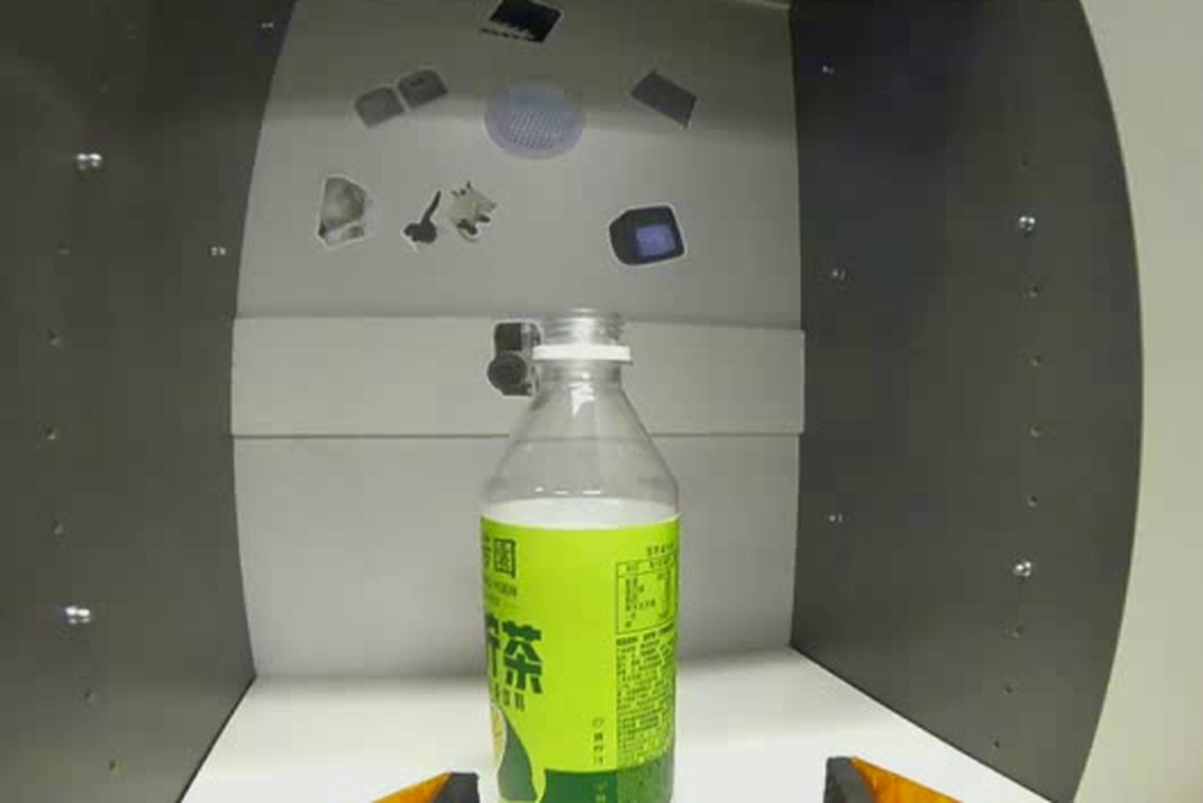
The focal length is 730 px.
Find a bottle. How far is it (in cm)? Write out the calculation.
Position in the image: (578, 499)
Endpoints: (485, 591), (676, 591)
Span in the image = 676 - 485 = 191 px
True span ~ 5.7 cm
Distance = focal length * true span / span in the image = 730 * 5.7 / 191 = 21.8 cm
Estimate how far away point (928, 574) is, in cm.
33.4
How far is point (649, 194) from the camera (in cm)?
44.6
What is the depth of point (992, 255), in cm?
28.2
